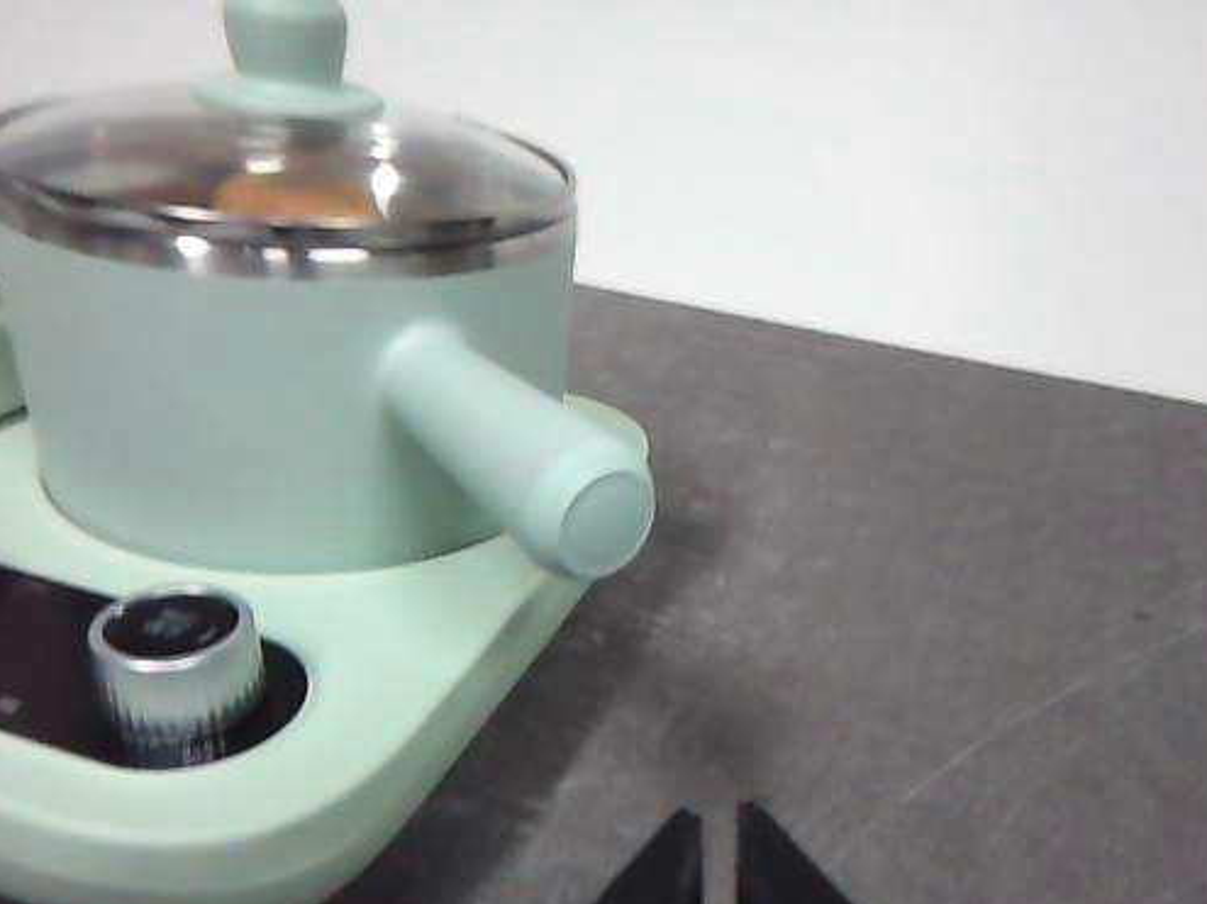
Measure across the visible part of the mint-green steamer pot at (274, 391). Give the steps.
Actual size ≈ 14.8 cm
Edges: (23, 378), (572, 251)
Size in the image = √((572 - 23)² + (378 - 251)²) = 563 px
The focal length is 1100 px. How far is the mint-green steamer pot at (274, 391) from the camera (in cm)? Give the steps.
Depth = focal length · actual size / size in the image = 1100 · 14.8 / 563 = 28.9 cm
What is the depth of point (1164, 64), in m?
0.612
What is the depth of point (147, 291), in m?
0.255
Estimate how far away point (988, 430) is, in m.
0.602
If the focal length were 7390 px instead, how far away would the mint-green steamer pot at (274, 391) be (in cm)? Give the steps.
Depth = focal length · actual size / size in the image = 7390 · 14.8 / 563 = 194.3 cm
